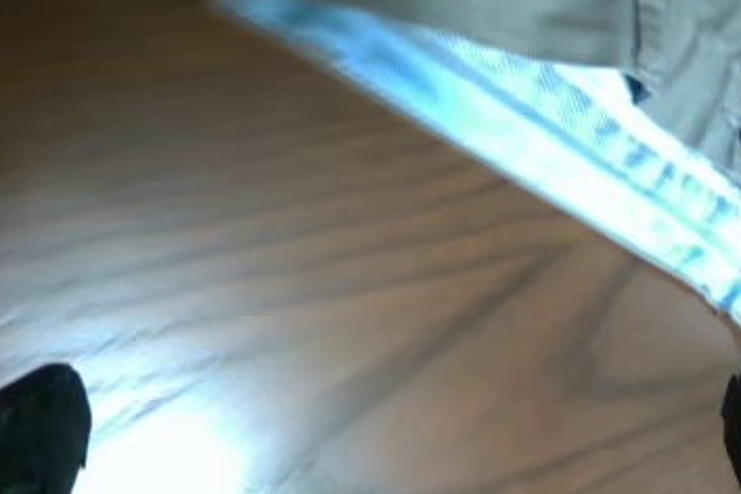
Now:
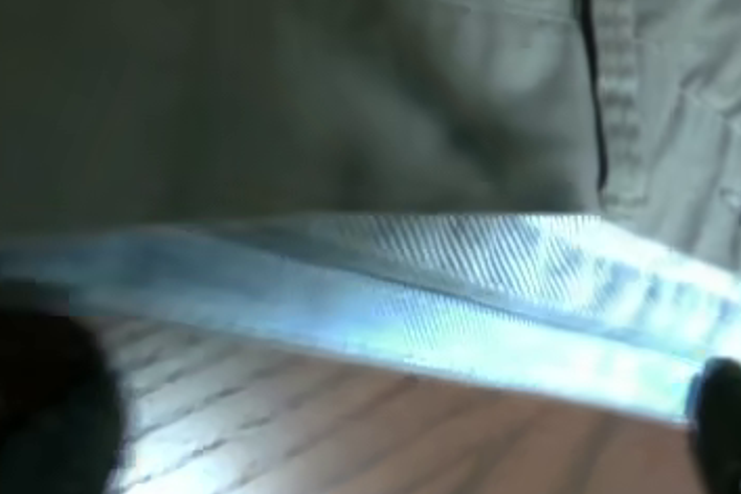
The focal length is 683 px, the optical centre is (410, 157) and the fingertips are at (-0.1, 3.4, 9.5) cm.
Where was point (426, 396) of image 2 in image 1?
[502, 200]
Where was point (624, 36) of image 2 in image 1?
out of view
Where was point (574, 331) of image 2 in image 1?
[611, 175]
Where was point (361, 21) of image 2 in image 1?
out of view
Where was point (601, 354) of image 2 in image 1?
[628, 203]
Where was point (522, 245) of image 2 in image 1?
[582, 105]
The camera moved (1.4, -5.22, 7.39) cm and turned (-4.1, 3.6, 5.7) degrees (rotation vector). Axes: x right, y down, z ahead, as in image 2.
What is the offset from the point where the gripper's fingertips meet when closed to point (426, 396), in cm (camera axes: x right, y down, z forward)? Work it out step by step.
Match in image 1: (502, 200)
Lens distortion: small
With the camera's turn undone = (502, 200) rotated by (4.1, -3.6, -5.7) degrees = (460, 144)
Shift in y = 144 - 396 = -252 px
Pixels from centre = 144 - 157 = -13 px
Depth = (focal length * move down - pixels from centre * move ahead) / shift = (683 * (-5.22) - (-13) * 7.39) / (-252) = (-3565.26 - (-96.07)) / (-252) = -3469.19 / (-252) = 13.8 cm
Right of the camera = (x - centre x) * depth / focal length = (426 - 410) * 13.8 / 683 = 0.3 cm
Down from the camera = (y - centre y) * depth / focal length = (396 - 157) * 13.8 / 683 = 4.8 cm
Offset = (right, down, depth) - fingertips = (0.3, 4.8, 13.8) - (-0.1, 3.4, 9.5) = (0.4, 1.4, 4.3) cm
Would closing now pinch that exact spot? no
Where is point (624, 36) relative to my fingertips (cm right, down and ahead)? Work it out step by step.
Match in image 1: out of view, so can't triangulate
Estimated depth ≈ 13.4 cm
Right of the camera = (x - centre x) * depth / focal length = (624 - 410) * 13.4 / 683 = 4.2 cm
Down from the camera = (y - centre y) * depth / focal length = (36 - 157) * 13.4 / 683 = -2.4 cm
Offset = (right, down, depth) - fingertips = (4.2, -2.4, 13.4) - (-0.1, 3.4, 9.5) = (4.3, -5.8, 3.9) cm
Would closing now pinch that exact spot? no
